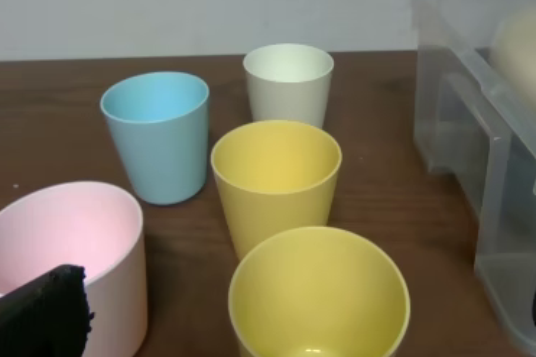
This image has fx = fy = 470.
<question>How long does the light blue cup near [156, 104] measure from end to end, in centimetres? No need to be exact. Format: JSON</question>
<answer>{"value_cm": 10}</answer>
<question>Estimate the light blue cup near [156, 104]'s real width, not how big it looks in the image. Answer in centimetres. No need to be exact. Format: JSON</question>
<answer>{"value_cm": 7}</answer>
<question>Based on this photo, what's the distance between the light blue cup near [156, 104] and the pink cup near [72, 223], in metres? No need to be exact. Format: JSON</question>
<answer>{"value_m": 0.13}</answer>
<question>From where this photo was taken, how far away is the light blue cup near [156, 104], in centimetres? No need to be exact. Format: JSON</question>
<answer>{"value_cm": 36}</answer>
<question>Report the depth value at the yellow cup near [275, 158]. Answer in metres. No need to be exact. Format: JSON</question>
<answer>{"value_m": 0.32}</answer>
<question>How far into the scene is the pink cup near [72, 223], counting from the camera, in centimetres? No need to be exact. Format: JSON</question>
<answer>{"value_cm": 26}</answer>
